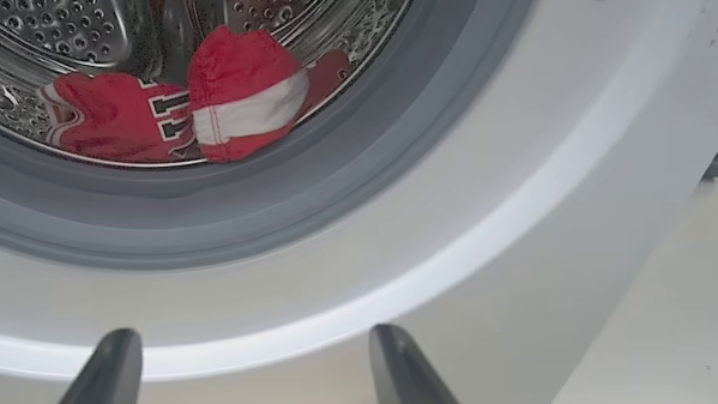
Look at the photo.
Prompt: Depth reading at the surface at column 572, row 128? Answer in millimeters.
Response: approx. 309 mm

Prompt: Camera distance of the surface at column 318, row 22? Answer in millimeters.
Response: approx. 326 mm

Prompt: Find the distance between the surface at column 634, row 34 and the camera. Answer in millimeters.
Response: approx. 284 mm

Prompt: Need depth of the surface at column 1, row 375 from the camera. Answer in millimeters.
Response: approx. 280 mm

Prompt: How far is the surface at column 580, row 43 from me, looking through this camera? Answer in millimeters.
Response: approx. 281 mm

